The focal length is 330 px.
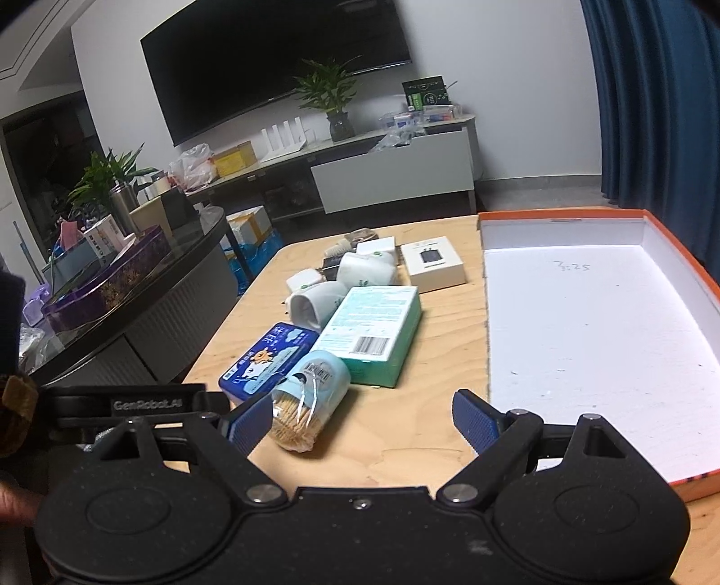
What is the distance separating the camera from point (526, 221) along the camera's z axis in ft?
1.112

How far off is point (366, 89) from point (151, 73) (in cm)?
123.7

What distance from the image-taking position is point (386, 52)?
1124 mm

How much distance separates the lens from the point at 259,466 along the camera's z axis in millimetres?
220

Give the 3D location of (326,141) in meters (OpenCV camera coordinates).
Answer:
(-0.164, -0.795, 1.380)

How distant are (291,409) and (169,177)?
175.1cm

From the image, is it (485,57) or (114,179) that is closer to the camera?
(114,179)

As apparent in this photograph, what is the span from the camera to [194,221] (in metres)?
0.737

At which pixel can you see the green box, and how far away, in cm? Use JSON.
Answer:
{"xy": [377, 328], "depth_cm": 26.7}

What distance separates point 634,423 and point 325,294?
27.3 centimetres

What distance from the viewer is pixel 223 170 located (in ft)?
4.749

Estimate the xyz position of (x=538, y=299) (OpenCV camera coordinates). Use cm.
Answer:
(16.5, -1.5, 28.3)

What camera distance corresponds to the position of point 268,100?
1323 mm

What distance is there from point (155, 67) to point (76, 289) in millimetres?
1707

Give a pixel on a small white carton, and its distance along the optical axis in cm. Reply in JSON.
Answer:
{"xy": [432, 263], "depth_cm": 33.7}

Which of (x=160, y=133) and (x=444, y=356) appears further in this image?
(x=160, y=133)

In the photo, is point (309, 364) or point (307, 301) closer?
point (309, 364)

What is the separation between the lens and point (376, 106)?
4.435 feet

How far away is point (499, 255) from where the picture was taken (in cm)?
35.9

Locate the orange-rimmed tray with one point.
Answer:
(674, 251)
